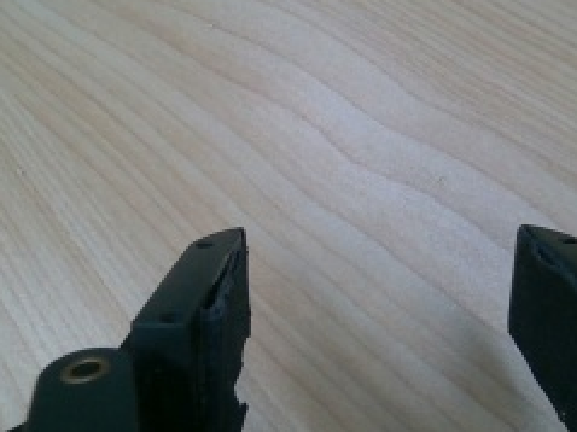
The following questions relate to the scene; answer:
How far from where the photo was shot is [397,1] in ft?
0.545

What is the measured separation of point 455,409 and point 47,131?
13.8cm

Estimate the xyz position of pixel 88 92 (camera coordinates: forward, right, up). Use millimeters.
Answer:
(169, -61, 38)

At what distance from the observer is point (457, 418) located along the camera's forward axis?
0.108 metres

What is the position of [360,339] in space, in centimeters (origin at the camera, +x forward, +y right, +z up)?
(11.9, 1.7, -2.8)

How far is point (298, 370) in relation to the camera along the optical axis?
119mm

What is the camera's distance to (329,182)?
0.140 meters

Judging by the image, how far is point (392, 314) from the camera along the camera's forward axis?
0.121 m

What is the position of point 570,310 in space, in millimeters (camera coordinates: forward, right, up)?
(72, 41, -14)

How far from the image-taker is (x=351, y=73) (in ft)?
0.510

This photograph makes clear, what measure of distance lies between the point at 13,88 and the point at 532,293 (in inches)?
6.53

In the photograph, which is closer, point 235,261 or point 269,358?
point 235,261

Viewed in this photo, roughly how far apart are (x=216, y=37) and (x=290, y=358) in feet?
0.346

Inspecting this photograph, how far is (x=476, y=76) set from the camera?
14.8cm

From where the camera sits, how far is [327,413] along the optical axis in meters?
0.113

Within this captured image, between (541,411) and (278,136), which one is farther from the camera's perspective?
(278,136)

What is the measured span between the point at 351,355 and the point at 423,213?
0.132 ft

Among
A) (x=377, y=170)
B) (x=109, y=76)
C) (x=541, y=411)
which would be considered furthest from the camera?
(x=109, y=76)

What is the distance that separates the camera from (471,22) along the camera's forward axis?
15.7cm

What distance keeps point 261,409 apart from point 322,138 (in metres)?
0.073

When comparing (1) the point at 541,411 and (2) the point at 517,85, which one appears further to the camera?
(2) the point at 517,85

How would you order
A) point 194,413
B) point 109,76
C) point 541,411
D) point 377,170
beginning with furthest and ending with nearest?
1. point 109,76
2. point 377,170
3. point 541,411
4. point 194,413

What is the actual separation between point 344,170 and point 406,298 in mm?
39
